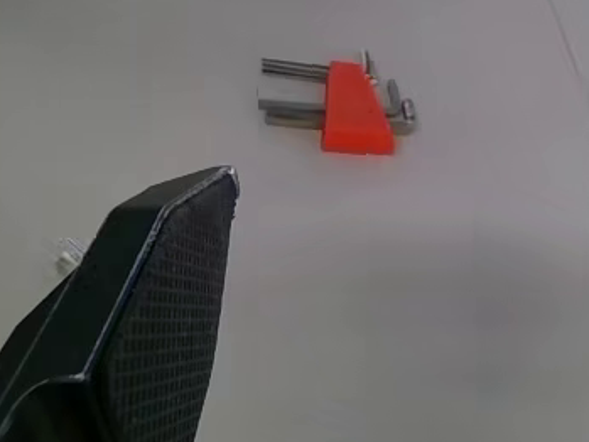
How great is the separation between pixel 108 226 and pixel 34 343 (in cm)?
1.6

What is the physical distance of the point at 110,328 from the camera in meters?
0.064

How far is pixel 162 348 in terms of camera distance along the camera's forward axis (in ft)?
0.245

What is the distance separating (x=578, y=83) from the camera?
0.350m

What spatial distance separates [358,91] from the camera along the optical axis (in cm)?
29.6

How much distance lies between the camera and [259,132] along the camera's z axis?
0.928 feet

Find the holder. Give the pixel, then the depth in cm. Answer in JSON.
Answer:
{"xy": [348, 107], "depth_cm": 28.9}

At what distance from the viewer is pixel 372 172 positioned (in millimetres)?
285

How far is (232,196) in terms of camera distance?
0.103 meters

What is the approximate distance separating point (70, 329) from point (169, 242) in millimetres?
16

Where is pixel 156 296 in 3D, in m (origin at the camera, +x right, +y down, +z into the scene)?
(-0.014, 0.008, 0.073)

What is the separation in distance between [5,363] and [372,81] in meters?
0.269

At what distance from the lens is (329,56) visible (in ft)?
1.038

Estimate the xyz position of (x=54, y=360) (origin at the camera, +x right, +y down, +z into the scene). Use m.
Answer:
(-0.021, 0.012, 0.062)
